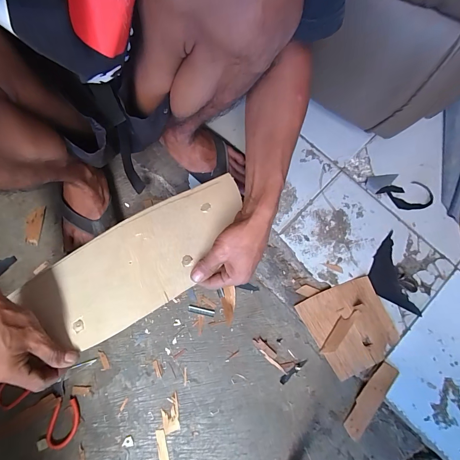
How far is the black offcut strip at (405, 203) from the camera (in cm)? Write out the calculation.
Opposite edges: (377, 194), (428, 187)
Actual size ≈ 10.9 cm
Size in pixels = √((428 − 377)² + (194 − 187)²) = 51 px
Focal length ≈ 290 px
Depth = focal length × actual size / size in pixels = 290 × 10.9 / 51 = 62.0 cm
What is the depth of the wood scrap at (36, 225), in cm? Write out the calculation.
Opposite edges: (41, 206), (32, 245)
Actual size ≈ 8.0 cm
Size in pixels = √((41 − 32)² + (245 − 206)²) = 40 px
Depth = focal length × actual size / size in pixels = 290 × 8.0 / 40 = 58.0 cm
